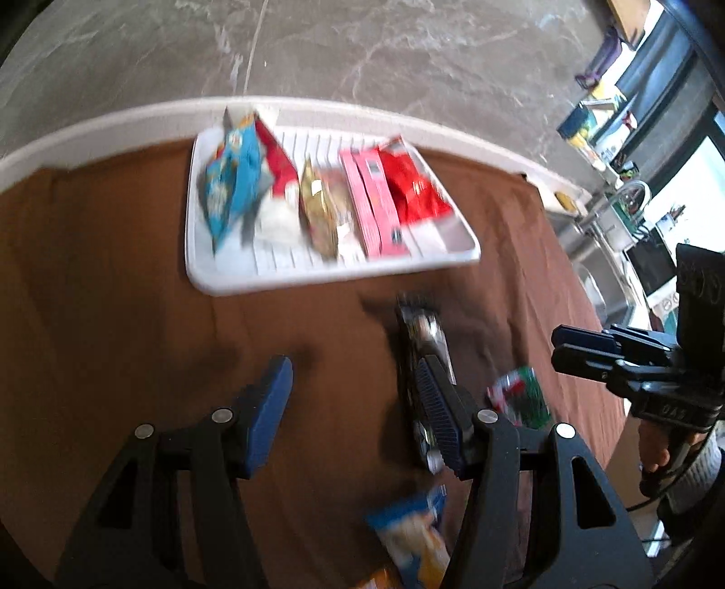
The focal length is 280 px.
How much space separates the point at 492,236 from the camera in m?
0.355

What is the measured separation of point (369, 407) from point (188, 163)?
284mm

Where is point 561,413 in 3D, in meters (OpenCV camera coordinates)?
(0.253, 0.148, 0.250)

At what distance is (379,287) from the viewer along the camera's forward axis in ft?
0.790

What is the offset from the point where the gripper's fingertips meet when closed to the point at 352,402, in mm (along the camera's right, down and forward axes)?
(-1, 42, 55)

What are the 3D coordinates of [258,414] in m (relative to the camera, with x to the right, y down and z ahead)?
(-0.029, 0.037, 0.076)

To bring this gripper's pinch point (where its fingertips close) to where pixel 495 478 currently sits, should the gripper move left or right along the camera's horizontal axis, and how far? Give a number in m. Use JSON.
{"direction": "right", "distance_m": 0.033}

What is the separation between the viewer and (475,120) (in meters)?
0.364

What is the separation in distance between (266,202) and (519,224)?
40.8 centimetres

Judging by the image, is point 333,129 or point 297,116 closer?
point 297,116

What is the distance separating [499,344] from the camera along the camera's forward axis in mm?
263

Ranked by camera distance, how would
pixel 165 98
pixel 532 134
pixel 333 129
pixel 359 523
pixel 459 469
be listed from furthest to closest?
pixel 532 134 > pixel 333 129 > pixel 165 98 > pixel 359 523 > pixel 459 469

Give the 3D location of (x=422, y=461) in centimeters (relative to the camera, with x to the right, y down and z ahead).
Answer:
(4.6, 11.4, 16.1)

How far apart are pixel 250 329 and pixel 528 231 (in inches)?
18.18

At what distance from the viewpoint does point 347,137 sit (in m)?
0.306

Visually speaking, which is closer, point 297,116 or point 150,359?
point 150,359

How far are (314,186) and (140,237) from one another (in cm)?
15.4

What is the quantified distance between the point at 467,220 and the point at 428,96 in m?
0.183

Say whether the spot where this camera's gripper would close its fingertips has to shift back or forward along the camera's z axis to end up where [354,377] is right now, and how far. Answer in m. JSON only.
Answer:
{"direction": "forward", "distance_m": 0.064}

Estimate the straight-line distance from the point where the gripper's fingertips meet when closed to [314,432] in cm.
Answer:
7.2

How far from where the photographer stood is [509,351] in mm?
263

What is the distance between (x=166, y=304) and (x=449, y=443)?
0.191 metres

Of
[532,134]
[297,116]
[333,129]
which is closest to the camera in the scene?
[297,116]

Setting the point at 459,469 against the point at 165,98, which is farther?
the point at 165,98

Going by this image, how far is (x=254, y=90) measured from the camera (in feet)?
0.749

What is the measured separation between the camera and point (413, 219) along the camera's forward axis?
0.280 m

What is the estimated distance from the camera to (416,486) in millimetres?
167
